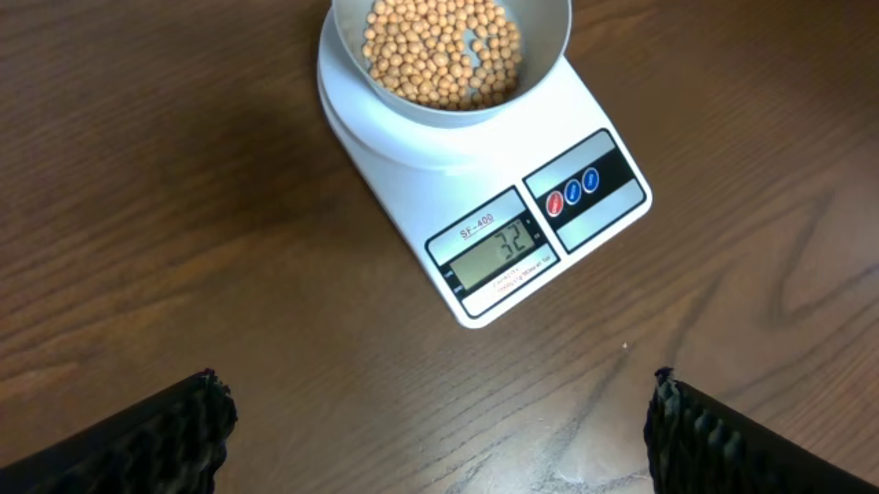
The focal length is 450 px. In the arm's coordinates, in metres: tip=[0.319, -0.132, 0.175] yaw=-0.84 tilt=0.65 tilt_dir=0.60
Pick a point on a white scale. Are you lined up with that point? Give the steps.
White scale: pixel (508, 192)
Where the gripper would land if lowered vertically: (411, 357)
Offset right in the image ~ 0.056 m
Offset up in the image ~ 0.100 m
Image right, in the arm's axes = (cos(yaw), sin(yaw)) = (cos(-0.84), sin(-0.84)) = (0.667, -0.745)
Image up, in the arm's axes = (-sin(yaw), cos(yaw)) = (0.745, 0.667)
Move = offset right * image right + offset up * image up = 0.056 * (0.667, -0.745) + 0.100 * (0.745, 0.667) = (0.112, 0.025) m
Goal = tip + move = (0.319, -0.132) + (0.112, 0.025) = (0.431, -0.107) m
Length of the move = sqrt(0.112**2 + 0.025**2) = 0.115 m
Lined up (within 0.02 m)? 0.115 >= 0.02, so no
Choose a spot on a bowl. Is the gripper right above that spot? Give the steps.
Bowl: pixel (544, 47)
Where the gripper would land if lowered vertically: (411, 357)
Offset right in the image ~ 0.066 m
Offset up in the image ~ 0.168 m
Image right, in the arm's axes = (cos(yaw), sin(yaw)) = (cos(-0.84), sin(-0.84)) = (0.667, -0.745)
Image up, in the arm's axes = (-sin(yaw), cos(yaw)) = (0.745, 0.667)
Move = offset right * image right + offset up * image up = 0.066 * (0.667, -0.745) + 0.168 * (0.745, 0.667) = (0.169, 0.063) m
Goal = tip + move = (0.319, -0.132) + (0.169, 0.063) = (0.488, -0.069) m
Length of the move = sqrt(0.169**2 + 0.063**2) = 0.180 m
Lined up (within 0.02 m)? 0.180 >= 0.02, so no
